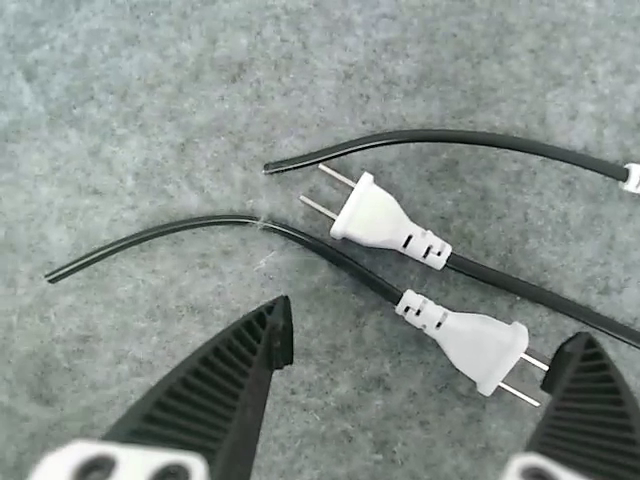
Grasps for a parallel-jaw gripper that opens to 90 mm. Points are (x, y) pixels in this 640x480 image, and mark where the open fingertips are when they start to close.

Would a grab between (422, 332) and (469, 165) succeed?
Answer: No

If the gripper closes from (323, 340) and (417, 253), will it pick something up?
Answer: No

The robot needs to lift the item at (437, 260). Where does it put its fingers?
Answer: [[353, 277], [425, 201]]

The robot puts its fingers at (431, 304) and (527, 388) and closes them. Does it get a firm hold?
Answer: No

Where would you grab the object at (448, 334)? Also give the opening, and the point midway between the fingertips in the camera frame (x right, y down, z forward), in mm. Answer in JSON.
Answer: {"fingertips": [[448, 448], [487, 259]], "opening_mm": 63, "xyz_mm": [46, 36, 150]}

